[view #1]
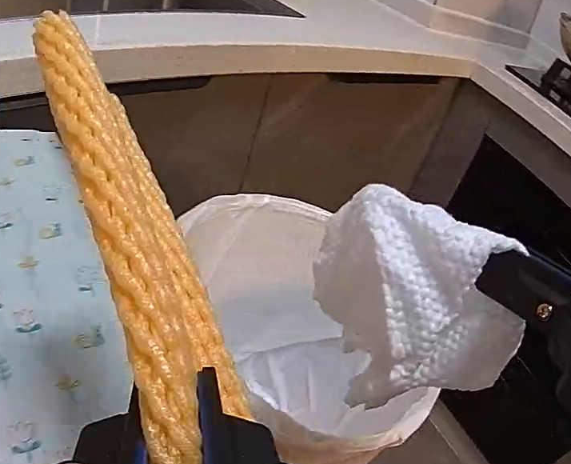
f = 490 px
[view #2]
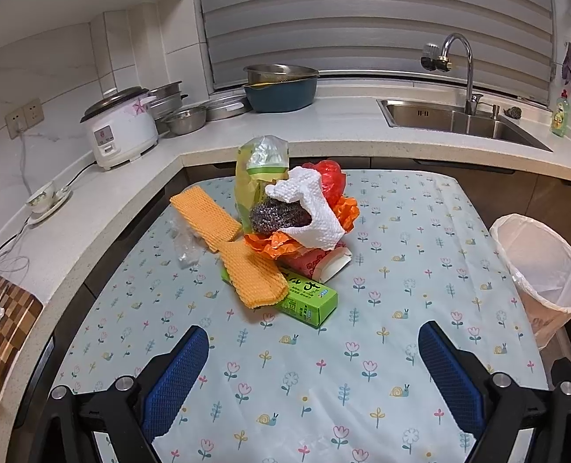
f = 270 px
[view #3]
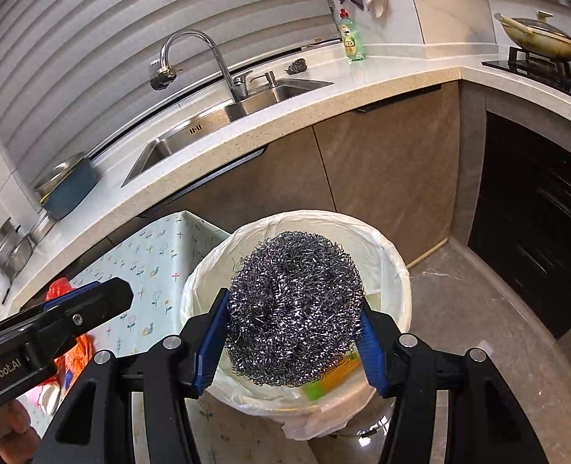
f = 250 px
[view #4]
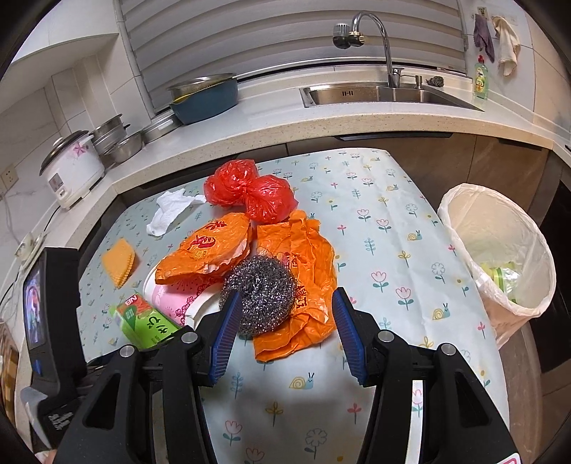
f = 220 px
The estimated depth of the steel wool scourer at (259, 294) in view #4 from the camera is 16.8 cm.
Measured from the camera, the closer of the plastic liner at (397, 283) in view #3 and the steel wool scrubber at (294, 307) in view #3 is the steel wool scrubber.
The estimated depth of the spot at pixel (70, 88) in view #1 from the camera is 11.2 cm.
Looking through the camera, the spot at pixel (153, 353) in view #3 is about 6.7 cm away.
